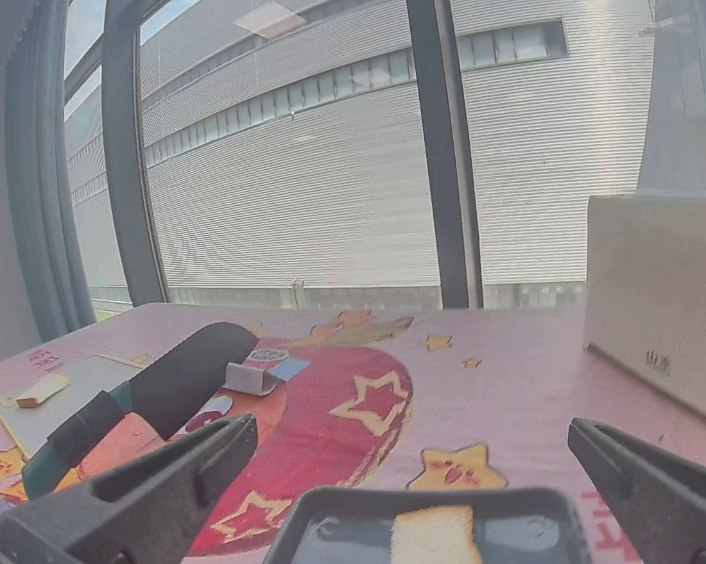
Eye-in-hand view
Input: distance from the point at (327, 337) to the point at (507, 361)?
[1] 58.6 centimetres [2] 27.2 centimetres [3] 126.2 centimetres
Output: 2
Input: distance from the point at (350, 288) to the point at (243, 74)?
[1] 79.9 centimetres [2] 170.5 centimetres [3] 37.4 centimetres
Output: 1
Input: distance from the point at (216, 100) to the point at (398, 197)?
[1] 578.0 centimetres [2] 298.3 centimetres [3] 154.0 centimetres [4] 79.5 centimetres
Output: 4
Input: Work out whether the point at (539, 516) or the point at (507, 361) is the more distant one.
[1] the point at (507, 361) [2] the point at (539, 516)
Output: 1
